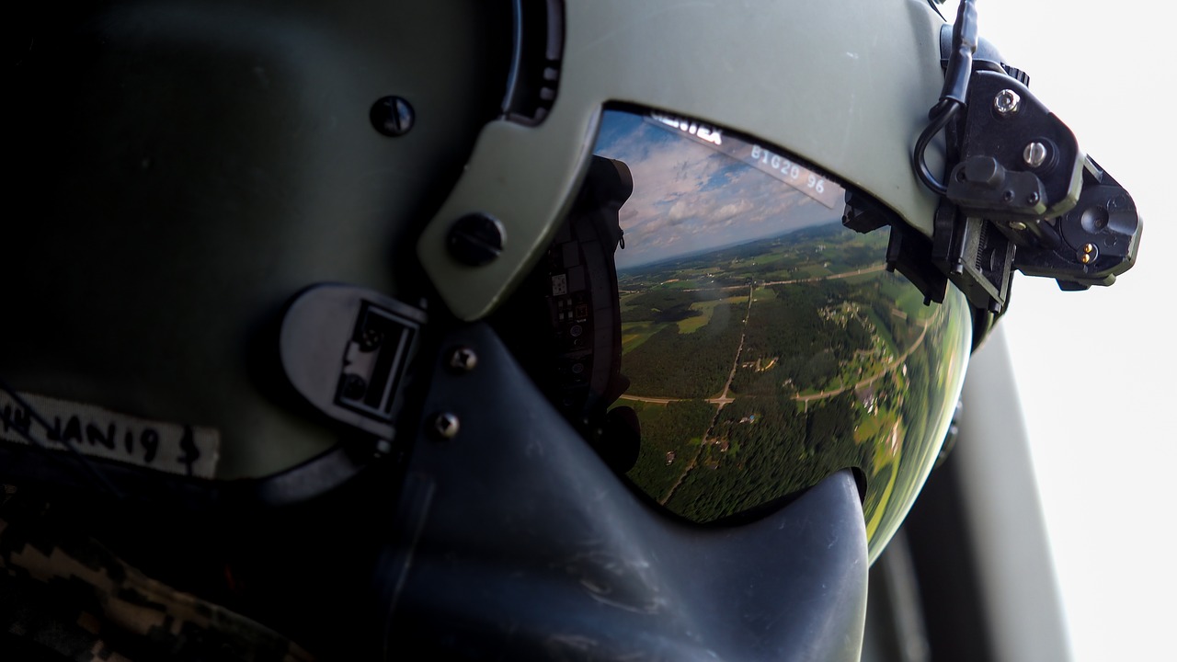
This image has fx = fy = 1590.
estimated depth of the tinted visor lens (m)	0.429
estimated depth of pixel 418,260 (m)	0.396
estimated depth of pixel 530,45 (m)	0.403
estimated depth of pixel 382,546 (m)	0.393
